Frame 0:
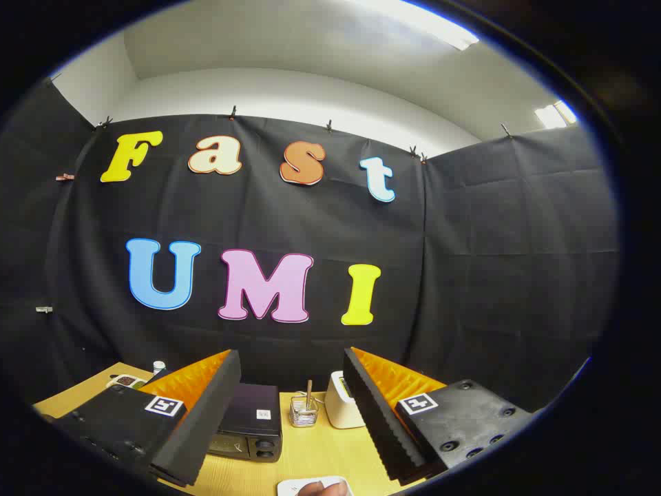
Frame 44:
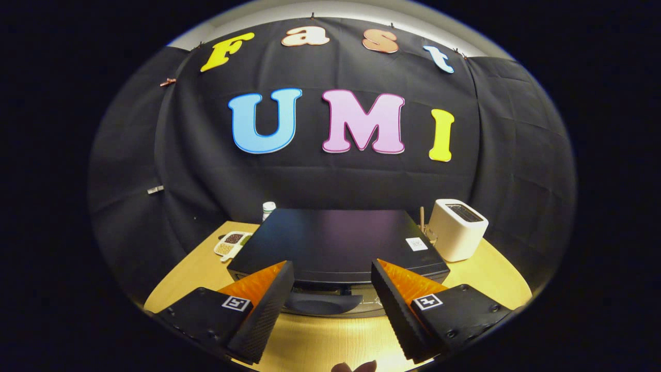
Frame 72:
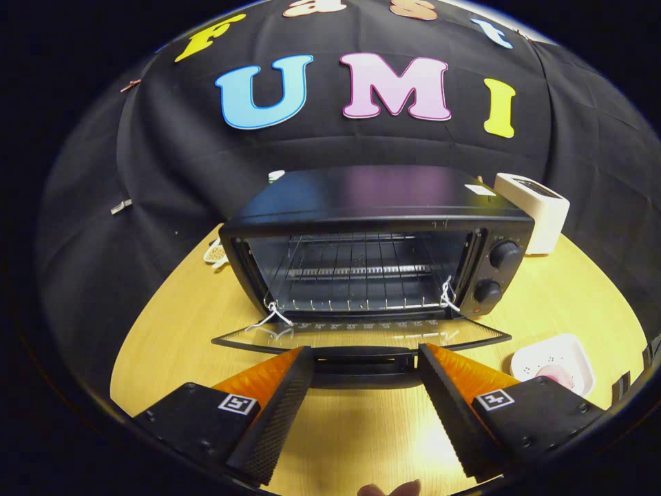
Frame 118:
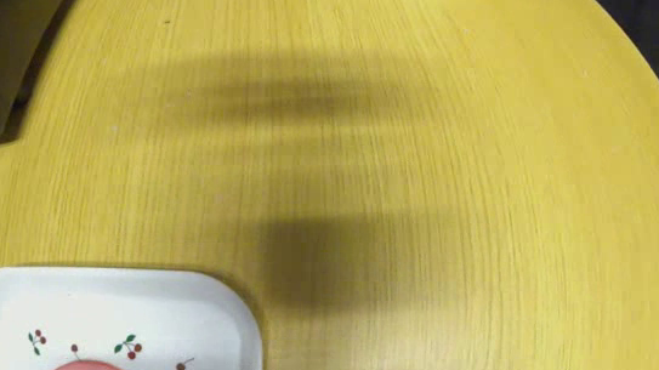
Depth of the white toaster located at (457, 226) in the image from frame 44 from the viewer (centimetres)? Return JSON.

{"estimate_cm": 36.9}

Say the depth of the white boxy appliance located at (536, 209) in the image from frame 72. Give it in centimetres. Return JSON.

{"estimate_cm": 29.6}

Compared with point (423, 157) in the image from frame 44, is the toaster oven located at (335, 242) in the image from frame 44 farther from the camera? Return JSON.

{"estimate": false}

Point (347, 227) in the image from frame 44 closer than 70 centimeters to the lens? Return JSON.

{"estimate": true}

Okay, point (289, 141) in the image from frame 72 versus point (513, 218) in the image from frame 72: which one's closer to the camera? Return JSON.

{"estimate": "point (513, 218) in the image from frame 72"}

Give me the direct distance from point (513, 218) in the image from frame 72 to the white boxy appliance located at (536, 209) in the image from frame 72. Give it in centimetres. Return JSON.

{"estimate_cm": 26.9}

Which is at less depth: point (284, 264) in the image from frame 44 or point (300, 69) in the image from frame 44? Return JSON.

{"estimate": "point (284, 264) in the image from frame 44"}

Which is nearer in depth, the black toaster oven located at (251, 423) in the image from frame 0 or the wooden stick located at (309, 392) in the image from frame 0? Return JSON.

{"estimate": "black toaster oven"}

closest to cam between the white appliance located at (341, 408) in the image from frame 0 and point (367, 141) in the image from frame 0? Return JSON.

{"estimate": "white appliance located at (341, 408) in the image from frame 0"}

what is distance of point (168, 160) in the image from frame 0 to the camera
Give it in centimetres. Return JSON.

{"estimate_cm": 73.3}

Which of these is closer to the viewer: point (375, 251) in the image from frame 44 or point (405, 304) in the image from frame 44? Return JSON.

{"estimate": "point (405, 304) in the image from frame 44"}

